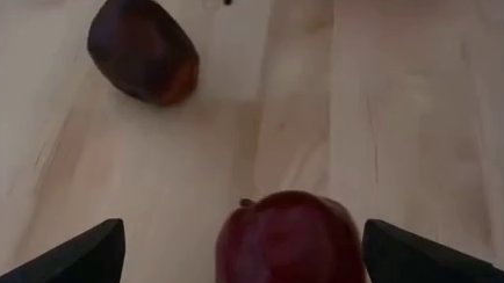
depth of the apple near (288,282)
A. 51 millimetres
B. 91 millimetres
C. 161 millimetres
D. 285 millimetres
C
Which way, and how far, should the hand shift sideways to be centered on the apple near (288,282)?
A. 21 millimetres left
B. 21 millimetres right
B
